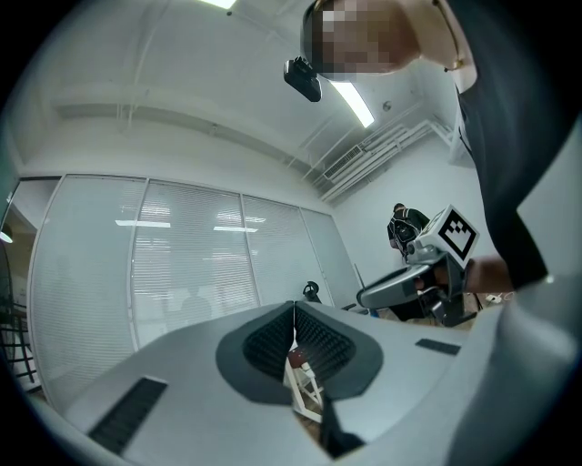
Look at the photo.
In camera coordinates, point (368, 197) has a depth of 267 cm.
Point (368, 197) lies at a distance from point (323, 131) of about 163 cm.
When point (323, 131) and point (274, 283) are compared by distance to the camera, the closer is point (274, 283).
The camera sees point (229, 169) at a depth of 176 cm.
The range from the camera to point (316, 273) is 191 cm.
